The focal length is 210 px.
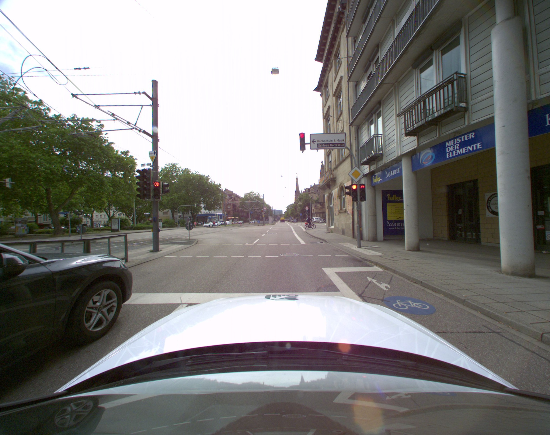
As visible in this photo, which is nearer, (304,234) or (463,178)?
(463,178)

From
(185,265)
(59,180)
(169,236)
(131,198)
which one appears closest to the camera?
(185,265)

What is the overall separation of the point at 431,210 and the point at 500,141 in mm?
8385

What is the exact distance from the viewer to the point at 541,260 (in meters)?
5.89

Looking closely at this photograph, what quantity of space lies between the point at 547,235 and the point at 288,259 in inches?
360

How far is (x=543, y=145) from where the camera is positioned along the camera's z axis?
274 inches

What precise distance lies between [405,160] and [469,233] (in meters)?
5.61

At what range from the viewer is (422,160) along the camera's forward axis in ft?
25.2

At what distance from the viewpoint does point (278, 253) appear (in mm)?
8940

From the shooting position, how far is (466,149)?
6.09m

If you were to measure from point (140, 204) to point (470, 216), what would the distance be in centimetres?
8997

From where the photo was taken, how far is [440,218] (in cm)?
1155

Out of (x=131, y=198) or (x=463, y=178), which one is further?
(x=131, y=198)

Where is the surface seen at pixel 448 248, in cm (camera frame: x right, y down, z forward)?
(692, 130, 842)

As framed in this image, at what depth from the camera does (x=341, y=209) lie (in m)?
16.7

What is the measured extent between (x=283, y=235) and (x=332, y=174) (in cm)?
686

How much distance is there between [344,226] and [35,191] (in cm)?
5081

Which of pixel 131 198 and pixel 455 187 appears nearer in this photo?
pixel 455 187

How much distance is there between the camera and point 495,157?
489cm

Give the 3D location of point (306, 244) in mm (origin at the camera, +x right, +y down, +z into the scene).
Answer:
(1597, 1610, 11871)

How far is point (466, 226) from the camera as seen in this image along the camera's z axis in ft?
34.2

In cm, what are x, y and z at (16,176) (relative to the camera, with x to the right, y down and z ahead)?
(-3453, -517, 2711)

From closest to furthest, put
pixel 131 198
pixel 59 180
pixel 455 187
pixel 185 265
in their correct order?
pixel 185 265
pixel 455 187
pixel 59 180
pixel 131 198
